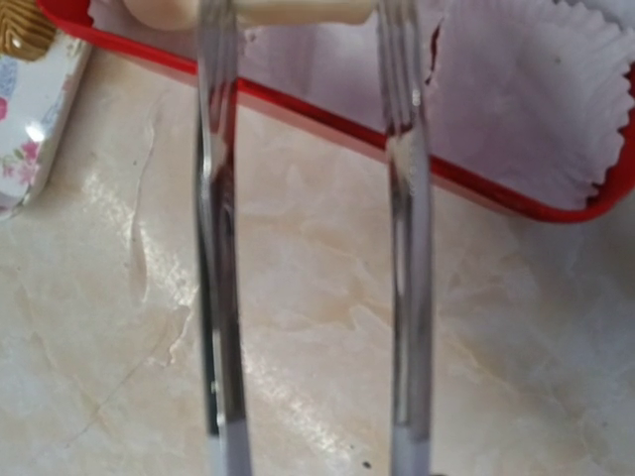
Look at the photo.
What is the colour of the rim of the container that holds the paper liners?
The rim of the container is red.
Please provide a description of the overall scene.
Two slender gripper fingers extend over a container lined with fluted paper, with cream-coloured items near their tips. The container rests on a smooth, marbled surface. Part of a decorated tray holding a ridged brown item is visible at the upper left.
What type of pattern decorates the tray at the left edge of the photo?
A pink floral pattern
In this photo, does the spot at (371, 111) lie less than 30 cm from the point the shot was taken from?
yes
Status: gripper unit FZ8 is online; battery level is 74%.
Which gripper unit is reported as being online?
FZ8
How much further from the lens than the red box at (298, 111) is the spot at (336, 171)?
approximately 5.2 cm
